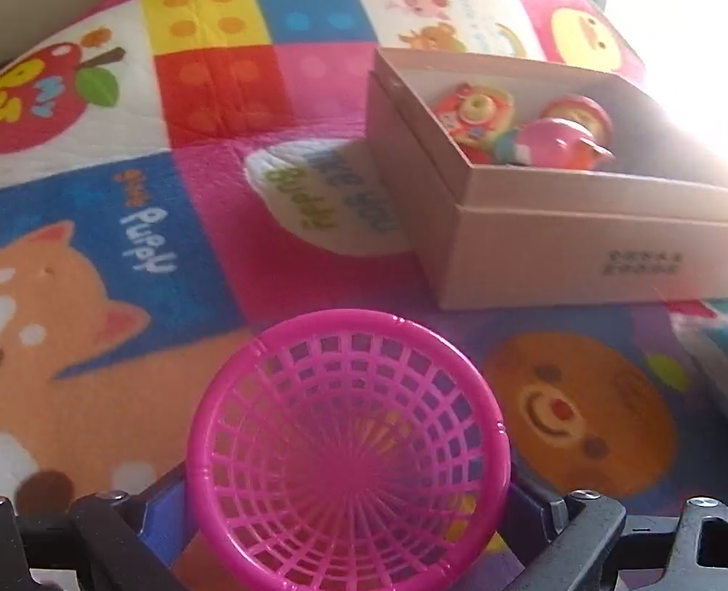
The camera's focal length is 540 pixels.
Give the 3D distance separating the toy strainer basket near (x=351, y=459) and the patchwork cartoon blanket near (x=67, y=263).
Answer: About 201 millimeters
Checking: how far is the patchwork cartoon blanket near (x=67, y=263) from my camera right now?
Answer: About 245 millimeters
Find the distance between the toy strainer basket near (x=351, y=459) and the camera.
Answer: About 119 millimeters
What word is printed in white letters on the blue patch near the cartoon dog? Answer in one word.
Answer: Puppy
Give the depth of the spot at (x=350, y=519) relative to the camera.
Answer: About 114 millimeters
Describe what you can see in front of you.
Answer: A bright pink, round plastic basket with a lattice of openings is between the dark jaws of my gripper. Behind it, a pale pink open box holding a few colourful toys sits on a surface covered in cartoon pictures and bright patches. Strong light comes in from the upper right.
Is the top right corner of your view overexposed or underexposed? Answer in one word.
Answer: Overexposed
